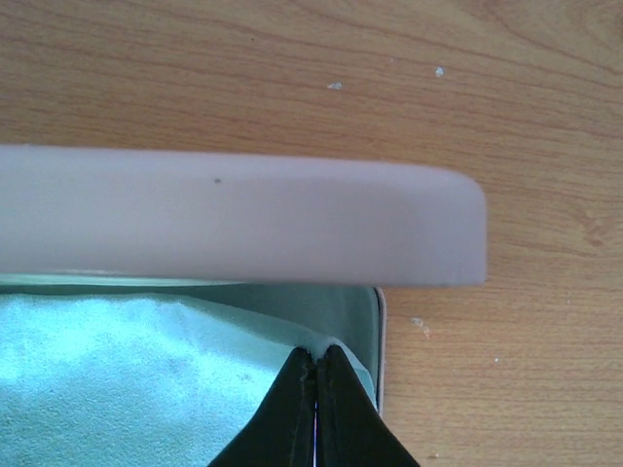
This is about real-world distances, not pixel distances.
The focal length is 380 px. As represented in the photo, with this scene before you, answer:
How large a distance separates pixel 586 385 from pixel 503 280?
1.95 inches

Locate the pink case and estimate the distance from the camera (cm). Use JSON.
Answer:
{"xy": [244, 215], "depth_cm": 11.9}

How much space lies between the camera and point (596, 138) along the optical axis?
132 millimetres

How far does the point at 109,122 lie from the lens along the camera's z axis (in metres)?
0.121

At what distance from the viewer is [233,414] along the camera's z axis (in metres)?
0.124

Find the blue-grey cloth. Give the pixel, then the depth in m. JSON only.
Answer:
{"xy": [118, 380], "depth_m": 0.123}

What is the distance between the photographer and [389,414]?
0.130 metres

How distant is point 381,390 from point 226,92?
0.364 feet

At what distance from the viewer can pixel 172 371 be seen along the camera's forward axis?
12.3 cm

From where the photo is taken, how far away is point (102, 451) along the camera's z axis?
0.121 metres

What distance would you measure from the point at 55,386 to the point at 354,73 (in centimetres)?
14.1

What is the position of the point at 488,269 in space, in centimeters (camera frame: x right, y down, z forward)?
(6.1, 1.3, 13.1)

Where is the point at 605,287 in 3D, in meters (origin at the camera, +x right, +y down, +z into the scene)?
(0.105, 0.020, 0.134)

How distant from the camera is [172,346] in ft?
0.403

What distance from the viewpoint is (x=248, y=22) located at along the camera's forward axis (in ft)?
0.403

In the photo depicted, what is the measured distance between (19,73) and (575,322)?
204 millimetres
